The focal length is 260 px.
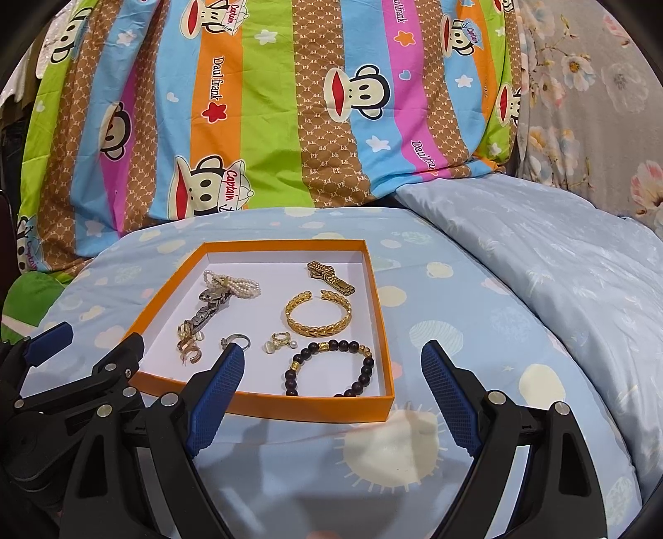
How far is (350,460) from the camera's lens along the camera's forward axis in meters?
0.123

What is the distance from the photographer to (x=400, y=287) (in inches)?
10.68

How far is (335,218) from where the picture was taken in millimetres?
450

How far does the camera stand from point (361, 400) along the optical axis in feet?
0.432

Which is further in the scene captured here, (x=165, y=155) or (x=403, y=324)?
(x=165, y=155)

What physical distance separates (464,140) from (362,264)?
659 mm

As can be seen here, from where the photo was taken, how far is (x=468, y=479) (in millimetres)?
42

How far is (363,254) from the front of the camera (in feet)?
0.973

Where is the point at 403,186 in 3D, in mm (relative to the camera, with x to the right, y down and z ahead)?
(155, -203, 527)

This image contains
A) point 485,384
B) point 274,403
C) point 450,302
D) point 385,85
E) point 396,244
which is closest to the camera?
point 274,403

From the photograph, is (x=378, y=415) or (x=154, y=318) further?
(x=154, y=318)

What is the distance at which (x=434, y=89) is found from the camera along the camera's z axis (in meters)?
0.614

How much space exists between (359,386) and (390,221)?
34.1 cm

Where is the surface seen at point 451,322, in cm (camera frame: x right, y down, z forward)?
(11.0, 4.1, 22.1)

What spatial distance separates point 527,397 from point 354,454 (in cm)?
14.0

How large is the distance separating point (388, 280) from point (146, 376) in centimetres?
25.0

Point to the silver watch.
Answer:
(207, 309)

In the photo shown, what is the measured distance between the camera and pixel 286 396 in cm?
13.2
